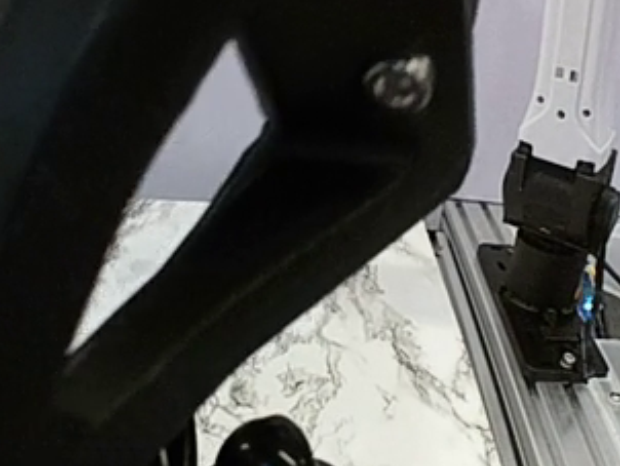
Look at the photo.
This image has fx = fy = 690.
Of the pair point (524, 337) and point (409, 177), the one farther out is point (524, 337).
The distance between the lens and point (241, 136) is 72 cm.
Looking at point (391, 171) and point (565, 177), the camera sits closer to point (391, 171).
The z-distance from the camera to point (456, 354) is 49 cm.
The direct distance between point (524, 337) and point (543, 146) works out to 14 cm.
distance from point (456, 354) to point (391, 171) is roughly 44 cm
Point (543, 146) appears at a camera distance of 47 cm.
